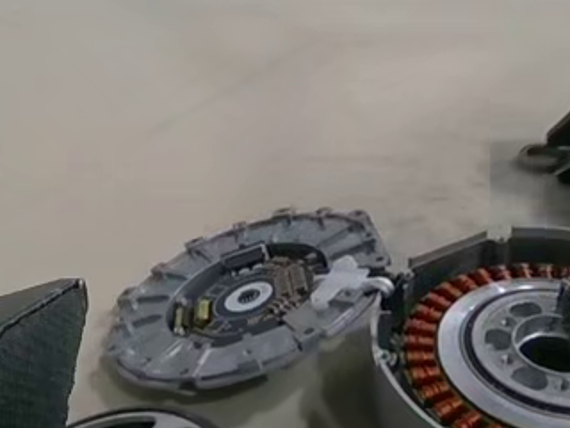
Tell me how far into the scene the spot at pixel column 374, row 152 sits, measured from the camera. 12.3 inches.
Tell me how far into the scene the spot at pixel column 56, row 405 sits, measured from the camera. 3.4 inches.
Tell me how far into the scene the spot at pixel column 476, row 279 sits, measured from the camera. 7.8 inches.
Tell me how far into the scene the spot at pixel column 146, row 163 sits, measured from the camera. 12.7 inches.
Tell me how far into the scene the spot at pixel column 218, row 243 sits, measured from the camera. 9.6 inches.
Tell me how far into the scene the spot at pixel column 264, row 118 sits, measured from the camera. 13.9 inches.
